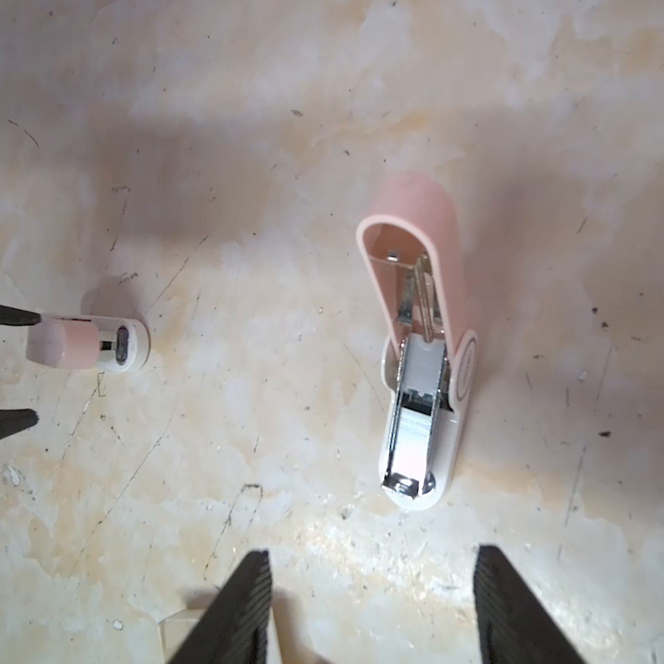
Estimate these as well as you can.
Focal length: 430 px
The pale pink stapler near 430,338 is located 7.5 centimetres from the end effector's fingertips.
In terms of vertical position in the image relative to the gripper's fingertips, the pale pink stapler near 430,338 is further up.
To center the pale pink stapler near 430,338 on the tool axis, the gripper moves 2.3 centimetres to the right and 2.1 centimetres up.
